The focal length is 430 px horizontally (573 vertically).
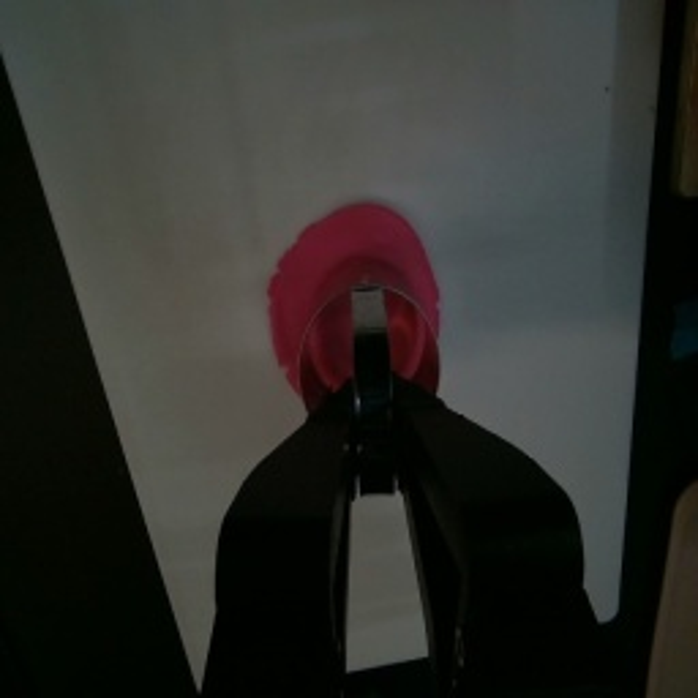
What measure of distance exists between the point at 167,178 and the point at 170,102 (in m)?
0.026

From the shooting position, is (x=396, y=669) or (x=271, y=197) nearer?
(x=271, y=197)

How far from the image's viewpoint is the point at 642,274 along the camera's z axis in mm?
233

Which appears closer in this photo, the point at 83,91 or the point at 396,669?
the point at 83,91

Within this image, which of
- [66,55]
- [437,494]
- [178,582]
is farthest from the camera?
[178,582]

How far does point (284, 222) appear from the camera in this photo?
0.216m

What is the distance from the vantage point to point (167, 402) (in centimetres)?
23.8

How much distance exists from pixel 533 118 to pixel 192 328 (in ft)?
0.630

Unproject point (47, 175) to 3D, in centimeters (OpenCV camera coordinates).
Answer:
(-14.5, -6.3, 20.5)

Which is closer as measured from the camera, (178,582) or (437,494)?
(437,494)

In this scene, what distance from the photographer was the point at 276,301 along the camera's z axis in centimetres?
22.4

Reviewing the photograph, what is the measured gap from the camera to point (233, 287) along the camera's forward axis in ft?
0.734

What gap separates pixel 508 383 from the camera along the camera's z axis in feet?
0.809

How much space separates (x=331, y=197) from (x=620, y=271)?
0.528 ft

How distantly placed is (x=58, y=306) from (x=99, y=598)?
143 millimetres

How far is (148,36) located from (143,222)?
0.063 meters

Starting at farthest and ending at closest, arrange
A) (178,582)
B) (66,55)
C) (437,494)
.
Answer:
(178,582), (66,55), (437,494)

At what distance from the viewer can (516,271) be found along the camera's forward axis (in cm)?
23.0

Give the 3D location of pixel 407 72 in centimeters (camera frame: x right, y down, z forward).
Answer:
(2.9, -9.8, 20.1)

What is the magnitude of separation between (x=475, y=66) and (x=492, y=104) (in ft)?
0.052

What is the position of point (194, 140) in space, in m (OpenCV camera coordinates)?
(-0.073, -0.075, 0.204)

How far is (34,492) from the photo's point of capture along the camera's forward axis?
0.247 metres

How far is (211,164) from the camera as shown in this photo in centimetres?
20.7
